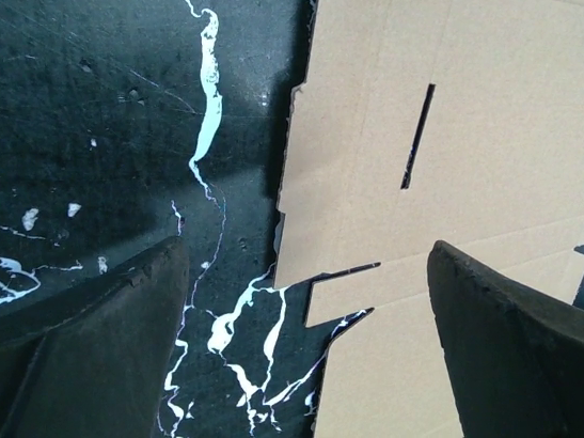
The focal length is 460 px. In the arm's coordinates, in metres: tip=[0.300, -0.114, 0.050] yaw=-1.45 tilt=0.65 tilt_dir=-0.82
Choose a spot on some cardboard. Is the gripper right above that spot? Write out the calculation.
Cardboard: pixel (483, 128)
Going straight down, the gripper lands at: (258, 193)
Gap right in the image ≈ 0.118 m
Gap up in the image ≈ 0.004 m
Image right, in the arm's axes = (cos(yaw), sin(yaw)) = (cos(-1.45), sin(-1.45)) = (0.121, -0.993)
Image up, in the arm's axes = (-sin(yaw), cos(yaw)) = (0.993, 0.121)
Move = gap right * image right + gap up * image up = 0.118 * (0.121, -0.993) + 0.004 * (0.993, 0.121) = (0.018, -0.117) m
New position = tip + move = (0.300, -0.114) + (0.018, -0.117) = (0.318, -0.231) m
Distance to move = sqrt(0.018^2 + (-0.117)^2) = 0.118 m
Lined up (within 0.02 m)? 0.118 >= 0.02, so no
